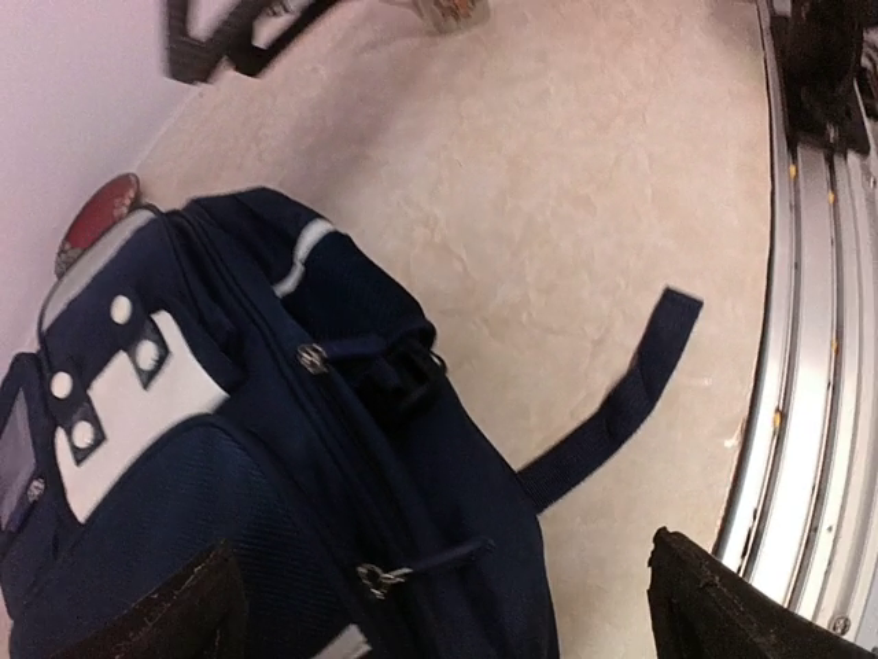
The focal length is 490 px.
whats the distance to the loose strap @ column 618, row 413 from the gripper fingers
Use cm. 16.3 cm
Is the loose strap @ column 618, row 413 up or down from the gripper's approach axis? down
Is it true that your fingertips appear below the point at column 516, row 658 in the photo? no
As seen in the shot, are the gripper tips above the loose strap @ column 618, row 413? no
